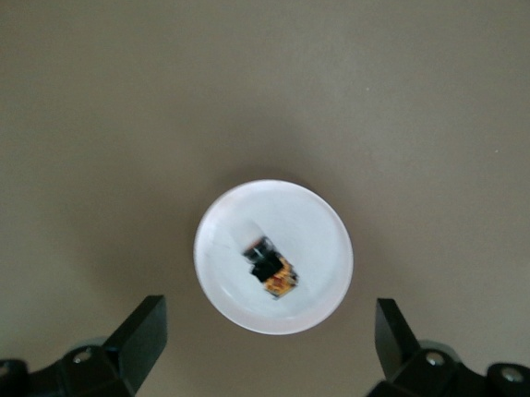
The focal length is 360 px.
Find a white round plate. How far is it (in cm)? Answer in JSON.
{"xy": [307, 231], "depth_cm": 42.3}
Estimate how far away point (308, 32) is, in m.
0.406
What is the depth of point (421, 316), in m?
0.425
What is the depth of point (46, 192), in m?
0.453
